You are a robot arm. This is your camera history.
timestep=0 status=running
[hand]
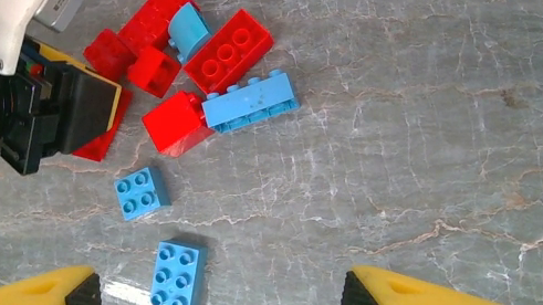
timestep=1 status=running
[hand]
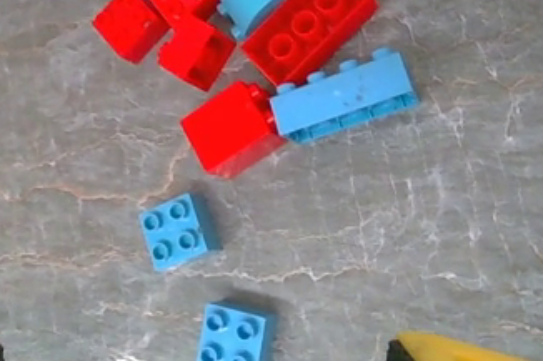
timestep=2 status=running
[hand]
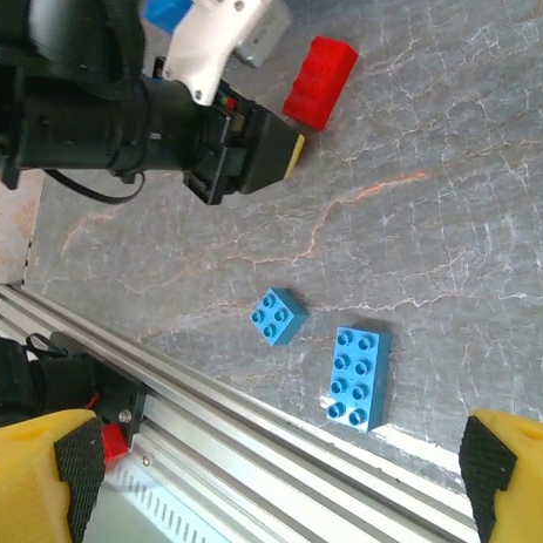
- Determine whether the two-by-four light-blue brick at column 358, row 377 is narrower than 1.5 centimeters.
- Nope.
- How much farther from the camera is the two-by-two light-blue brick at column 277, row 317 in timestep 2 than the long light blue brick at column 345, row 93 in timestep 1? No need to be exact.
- 5 centimeters.
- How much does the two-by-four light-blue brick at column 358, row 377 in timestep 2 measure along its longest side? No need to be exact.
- 6 centimeters.
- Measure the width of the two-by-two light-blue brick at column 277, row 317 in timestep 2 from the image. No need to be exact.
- 4 centimeters.
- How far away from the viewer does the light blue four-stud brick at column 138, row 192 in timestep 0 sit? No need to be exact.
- 33 centimeters.
